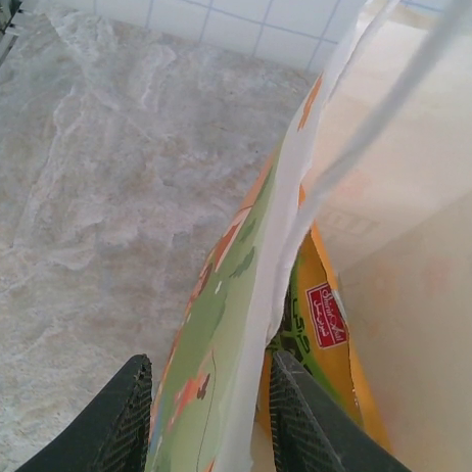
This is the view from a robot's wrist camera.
In the photo, the yellow packet at 320,326 is found to the right of the gripper.
The forward distance from the fingertips along the approach axis to the yellow packet at 320,326 is 0.100 m.
